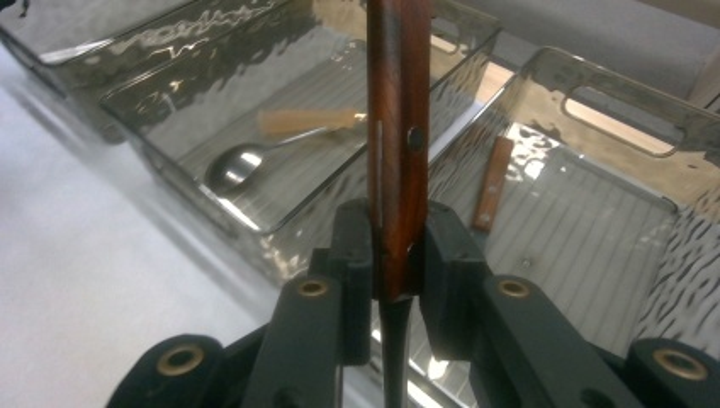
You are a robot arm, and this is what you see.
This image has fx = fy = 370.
Query: How far away does the spot at pixel (681, 308) sit from the point where this was shot? Tell me briefly.
Result: Looks like 20.3 cm.
Query: How far does the camera sit from the spoon located at (247, 160)? Answer in a sentence.
Result: It's 29.2 cm away.
Query: Could you estimate how far the wooden-handled utensil located at (396, 128) is from the camera? Tell me briefly.
Result: About 7.4 cm.
Query: What's the distance from my viewpoint to the spot at pixel (153, 123)? Answer in a sentence.
Result: That's 26.4 cm.
